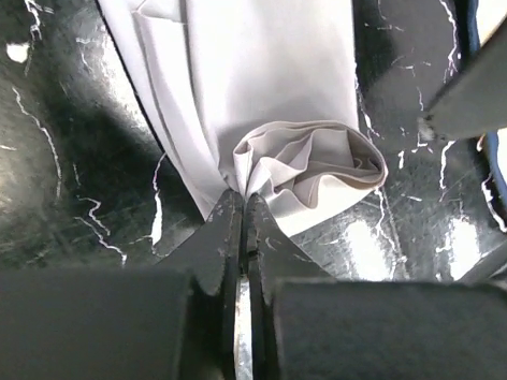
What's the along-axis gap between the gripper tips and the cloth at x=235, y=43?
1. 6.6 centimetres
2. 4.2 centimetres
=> 2.
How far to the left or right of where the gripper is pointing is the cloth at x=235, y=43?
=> 0.4 centimetres to the left
